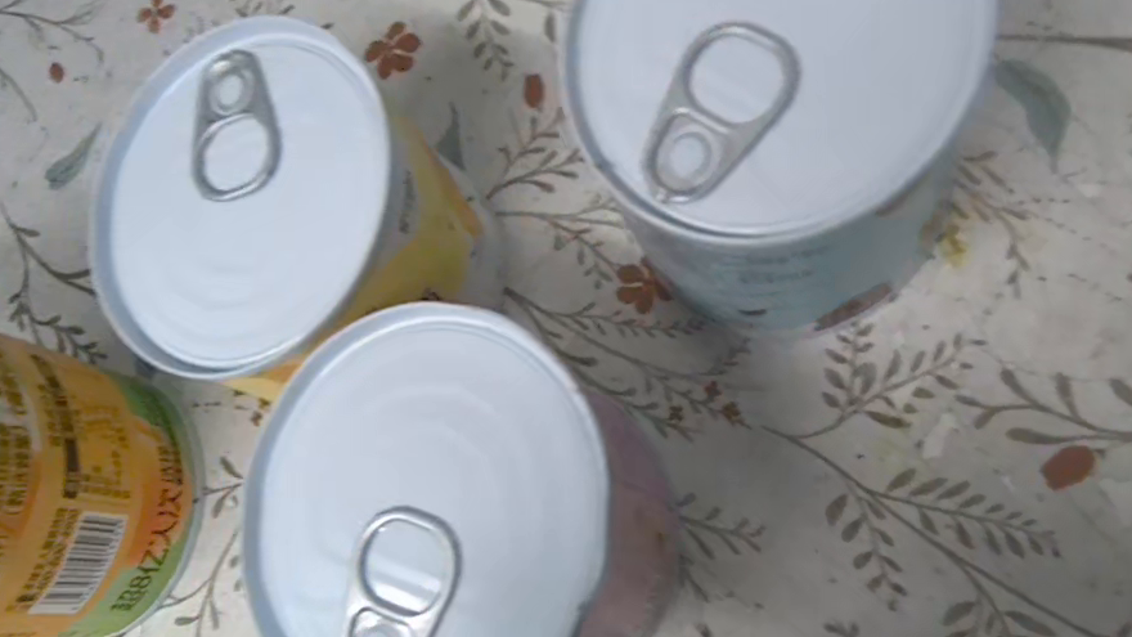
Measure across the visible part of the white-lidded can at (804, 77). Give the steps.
Actual size ≈ 7.4 cm
Opposite edges: (573, 6), (963, 126)
Size in the image = √((963 - 573)² + (126 - 6)²) = 408 px
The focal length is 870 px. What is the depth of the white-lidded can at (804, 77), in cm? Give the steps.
Distance = focal length × actual size / size in the image = 870 × 7.4 / 408 = 15.8 cm
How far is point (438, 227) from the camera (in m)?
0.191
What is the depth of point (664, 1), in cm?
16.1
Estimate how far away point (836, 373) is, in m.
0.199
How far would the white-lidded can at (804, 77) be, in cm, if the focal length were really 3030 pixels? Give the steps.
Distance = focal length × actual size / size in the image = 3030 × 7.4 / 408 = 55.0 cm
